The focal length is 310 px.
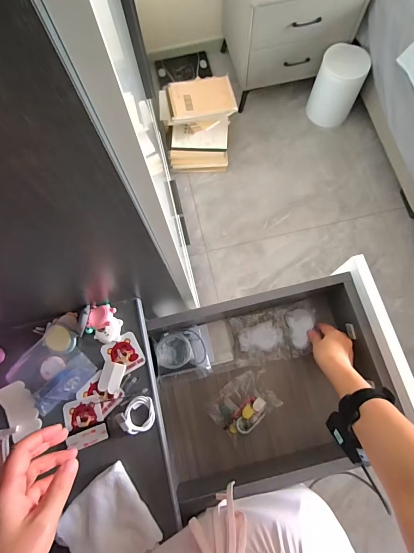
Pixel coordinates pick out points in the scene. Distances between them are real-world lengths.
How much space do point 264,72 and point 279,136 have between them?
0.248m

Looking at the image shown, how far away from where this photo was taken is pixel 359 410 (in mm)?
389

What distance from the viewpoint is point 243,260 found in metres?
1.247

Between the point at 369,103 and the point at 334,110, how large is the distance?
133 mm

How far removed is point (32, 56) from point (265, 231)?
1.189 metres

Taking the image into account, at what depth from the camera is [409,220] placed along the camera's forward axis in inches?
47.44

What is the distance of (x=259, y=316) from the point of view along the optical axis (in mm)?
607

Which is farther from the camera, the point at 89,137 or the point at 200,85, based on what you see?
the point at 200,85

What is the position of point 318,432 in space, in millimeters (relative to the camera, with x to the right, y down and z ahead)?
(197, 275, 554)

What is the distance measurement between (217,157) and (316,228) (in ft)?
1.627

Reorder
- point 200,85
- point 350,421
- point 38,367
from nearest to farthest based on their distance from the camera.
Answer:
1. point 350,421
2. point 38,367
3. point 200,85

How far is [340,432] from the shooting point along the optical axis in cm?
43.1

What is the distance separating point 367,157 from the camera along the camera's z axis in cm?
130.8

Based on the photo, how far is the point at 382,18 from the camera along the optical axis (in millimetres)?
1017

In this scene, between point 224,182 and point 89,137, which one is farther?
point 224,182

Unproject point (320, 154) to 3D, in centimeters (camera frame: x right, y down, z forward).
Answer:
(48.3, -52.0, 133.8)

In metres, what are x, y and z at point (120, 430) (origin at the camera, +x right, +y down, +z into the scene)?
(-0.121, 0.215, 0.439)

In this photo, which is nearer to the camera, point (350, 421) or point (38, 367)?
point (350, 421)

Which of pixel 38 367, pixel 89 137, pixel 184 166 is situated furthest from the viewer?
pixel 184 166

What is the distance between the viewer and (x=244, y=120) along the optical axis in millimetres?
1345

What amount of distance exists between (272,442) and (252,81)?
125.2cm

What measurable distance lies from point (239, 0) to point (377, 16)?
45.4 cm

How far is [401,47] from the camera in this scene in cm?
99.0
